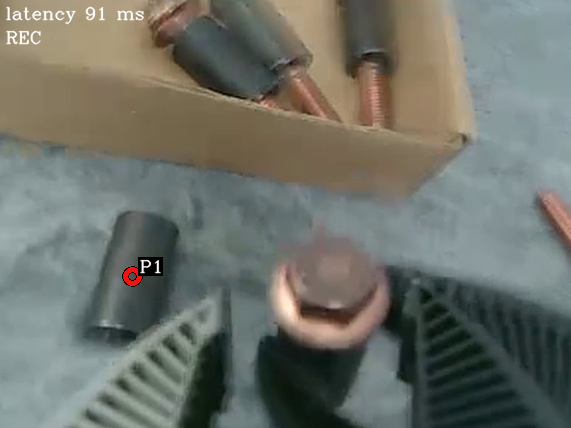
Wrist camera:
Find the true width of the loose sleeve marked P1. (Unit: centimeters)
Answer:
The true width of the loose sleeve marked P1 is 1.6 centimetres.
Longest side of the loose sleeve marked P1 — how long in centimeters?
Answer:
The maximum extent of the loose sleeve marked P1 is roughly 3.2 centimetres.
